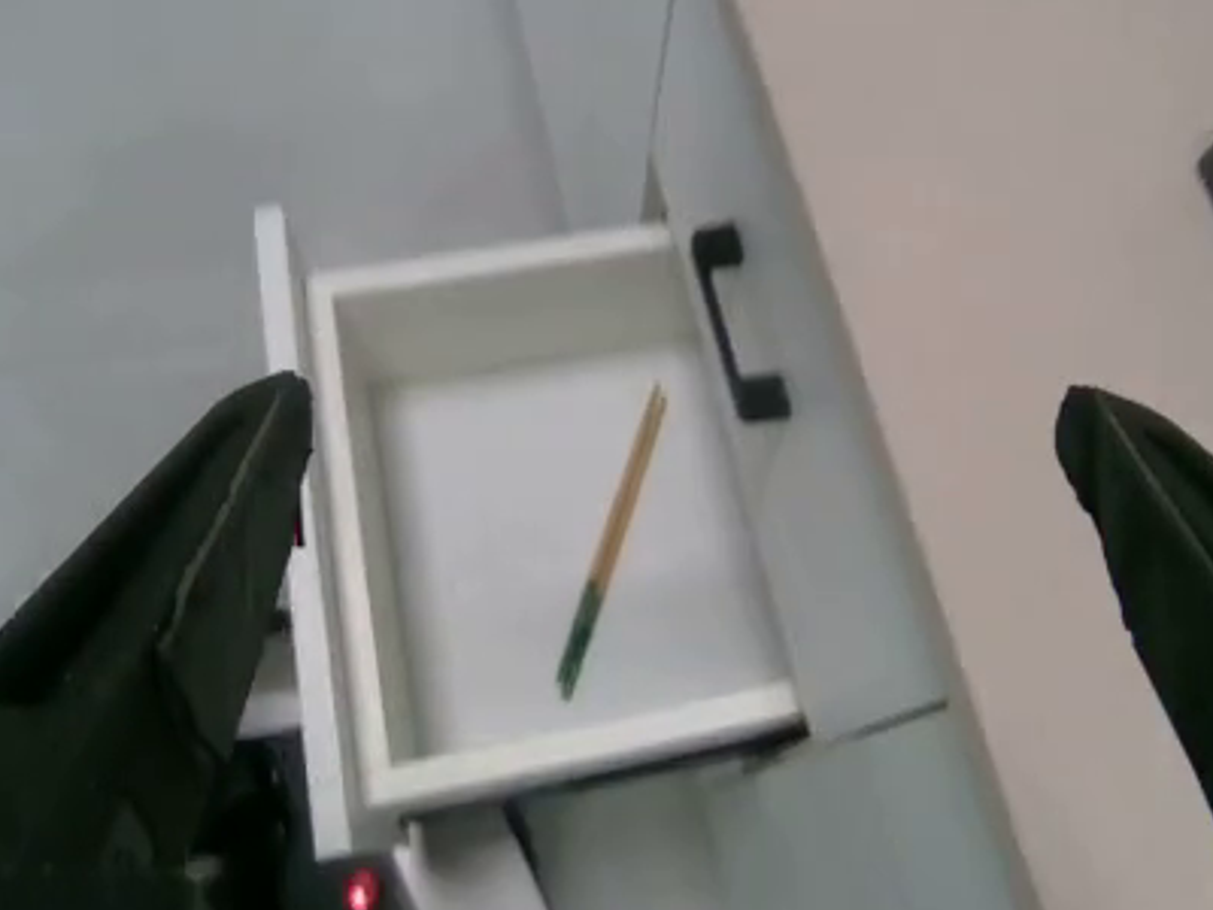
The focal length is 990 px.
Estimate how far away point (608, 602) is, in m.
0.69
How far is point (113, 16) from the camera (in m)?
1.33
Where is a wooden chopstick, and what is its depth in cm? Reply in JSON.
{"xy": [659, 401], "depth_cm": 74.5}
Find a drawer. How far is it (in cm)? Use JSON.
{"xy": [483, 359], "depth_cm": 72.5}
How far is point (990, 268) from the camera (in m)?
0.33
